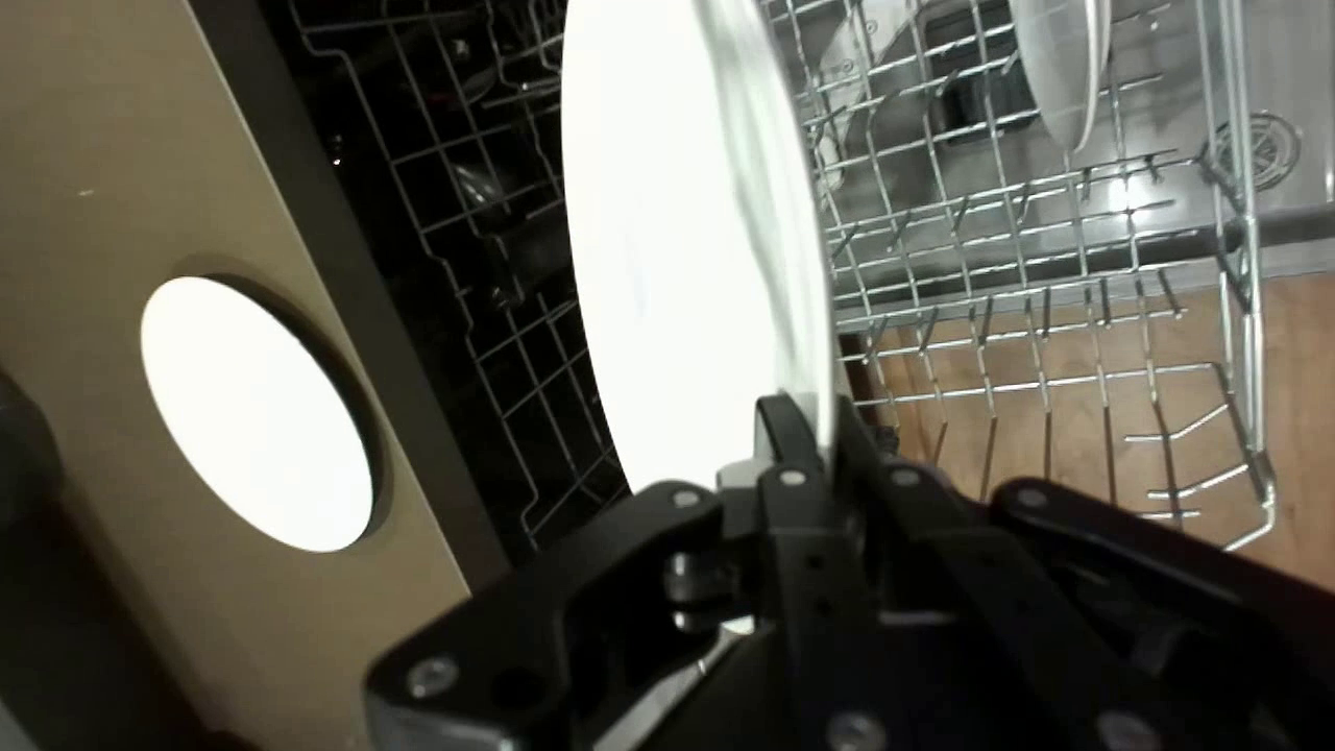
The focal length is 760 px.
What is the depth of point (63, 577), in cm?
82.6
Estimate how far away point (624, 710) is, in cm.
11.0
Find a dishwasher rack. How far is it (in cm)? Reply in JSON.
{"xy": [452, 64], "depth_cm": 66.4}
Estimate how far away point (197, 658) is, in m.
0.787
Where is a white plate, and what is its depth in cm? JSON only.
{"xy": [252, 410], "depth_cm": 49.3}
